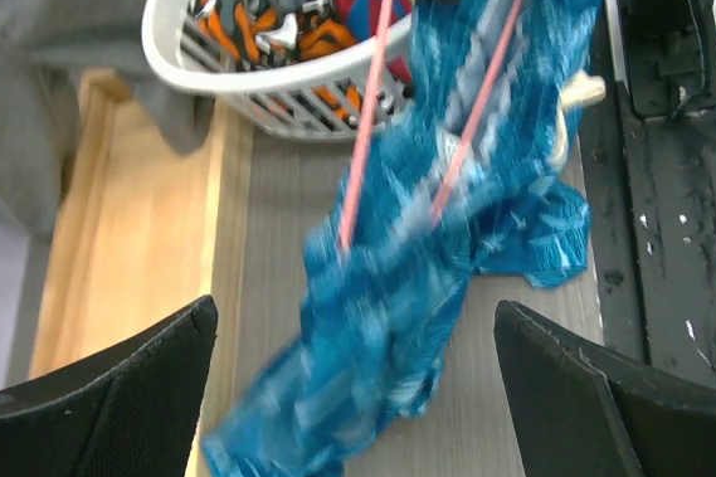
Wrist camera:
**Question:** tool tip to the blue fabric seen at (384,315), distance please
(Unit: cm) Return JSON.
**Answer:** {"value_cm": 9.9}

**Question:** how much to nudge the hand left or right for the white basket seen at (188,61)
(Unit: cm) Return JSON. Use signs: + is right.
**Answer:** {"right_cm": -16.7}

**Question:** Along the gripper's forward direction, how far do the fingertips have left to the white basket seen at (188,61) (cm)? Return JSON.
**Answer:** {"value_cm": 35.2}

